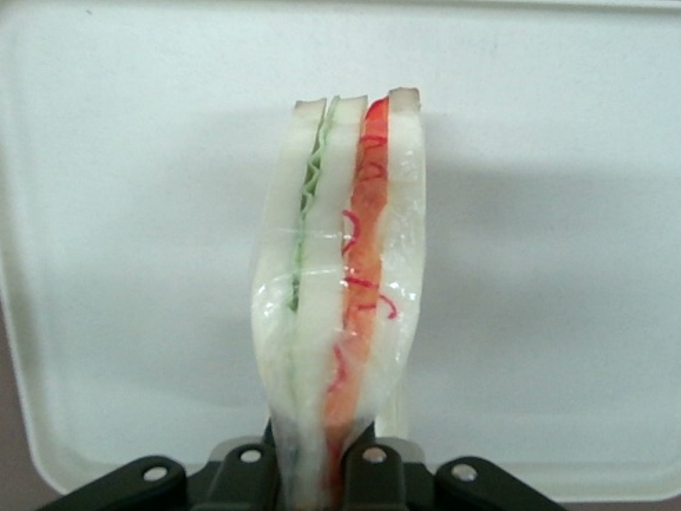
Q: how far away is the spot at pixel (209,435) from the camera in this shot
(Unit: centimeters)
A: 30.5
Q: Find a sandwich and give the pixel. If it isn't there, say "not visible".
A: (337,274)
